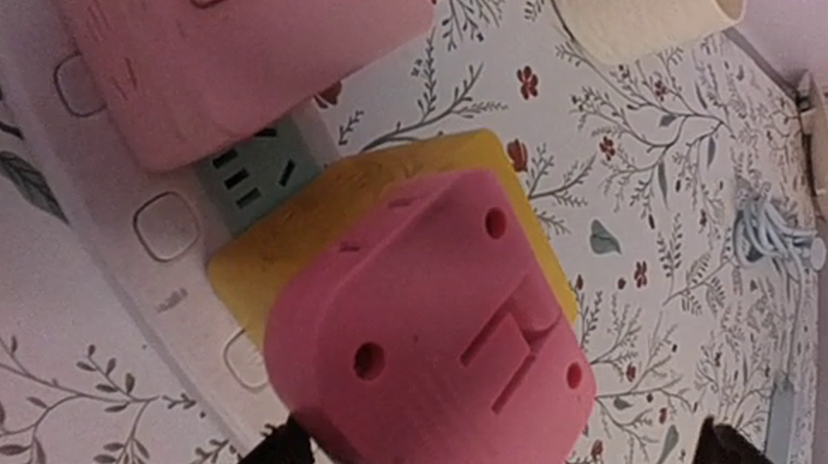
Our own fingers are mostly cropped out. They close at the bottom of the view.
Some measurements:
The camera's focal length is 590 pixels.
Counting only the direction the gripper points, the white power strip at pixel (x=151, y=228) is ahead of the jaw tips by 1.7 inches.
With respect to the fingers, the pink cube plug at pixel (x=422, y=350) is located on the left.
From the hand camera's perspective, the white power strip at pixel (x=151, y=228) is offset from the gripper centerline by 0.7 inches up.
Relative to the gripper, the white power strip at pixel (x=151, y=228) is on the left.
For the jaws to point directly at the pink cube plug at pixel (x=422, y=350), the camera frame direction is up.
